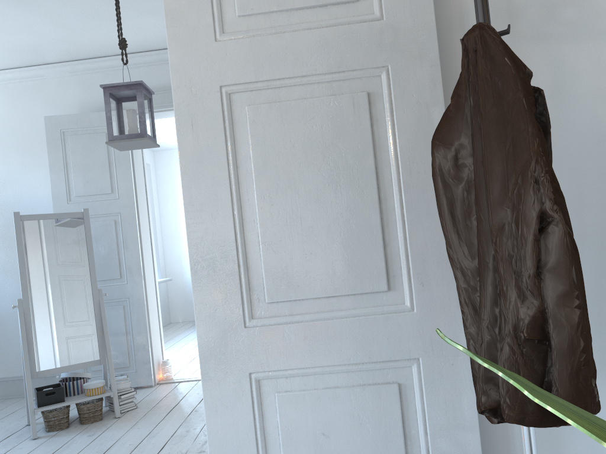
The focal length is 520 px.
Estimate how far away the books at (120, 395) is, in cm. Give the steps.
Edges: (109, 400), (136, 391)
Actual span ≈ 20.8 cm
Span in the image = sqrt((136 - 109)^2 + (400 - 391)^2) = 28 px
Depth = focal length * actual span / span in the image = 520 * 20.8 / 28 = 386.3 cm
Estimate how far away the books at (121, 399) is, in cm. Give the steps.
Edges: (104, 400), (136, 398)
Actual span ≈ 22.9 cm
Span in the image = sqrt((136 - 104)^2 + (400 - 398)^2) = 32 px
Depth = focal length * actual span / span in the image = 520 * 22.9 / 32 = 372.1 cm
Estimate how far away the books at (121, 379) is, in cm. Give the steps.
Edges: (115, 380), (129, 378)
Actual span ≈ 10.4 cm
Span in the image = sqrt((129 - 115)^2 + (380 - 378)^2) = 14 px
Depth = focal length * actual span / span in the image = 520 * 10.4 / 14 = 386.3 cm
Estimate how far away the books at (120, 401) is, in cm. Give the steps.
Edges: (104, 399), (136, 399)
Actual span ≈ 22.7 cm
Span in the image = 136 - 104 = 32 px
Depth = focal length * actual span / span in the image = 520 * 22.7 / 32 = 368.9 cm
